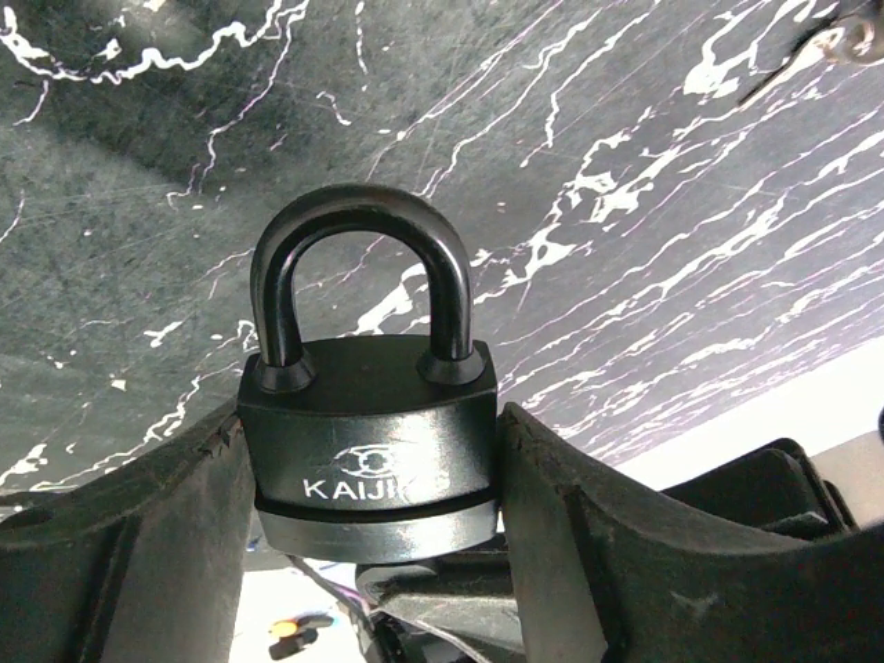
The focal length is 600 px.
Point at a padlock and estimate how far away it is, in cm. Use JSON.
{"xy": [366, 408], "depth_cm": 11.6}
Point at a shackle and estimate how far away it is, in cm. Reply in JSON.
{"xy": [343, 207], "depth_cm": 10.4}
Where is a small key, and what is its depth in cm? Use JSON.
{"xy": [814, 49], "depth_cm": 18.6}
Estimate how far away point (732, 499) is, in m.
0.169
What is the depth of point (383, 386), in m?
0.121
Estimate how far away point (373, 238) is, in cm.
19.9
